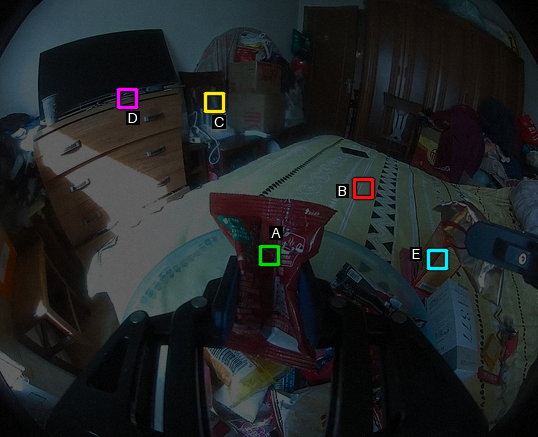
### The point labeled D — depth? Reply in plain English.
Roughly 65.4 centimeters.

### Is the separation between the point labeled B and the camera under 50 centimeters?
no

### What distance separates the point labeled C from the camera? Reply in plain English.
About 143.3 centimeters.

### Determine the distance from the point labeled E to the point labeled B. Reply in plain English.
roughly 43.6 centimeters

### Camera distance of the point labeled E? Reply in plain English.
Around 28.4 centimeters.

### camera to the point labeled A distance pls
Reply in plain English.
About 11.2 centimeters.

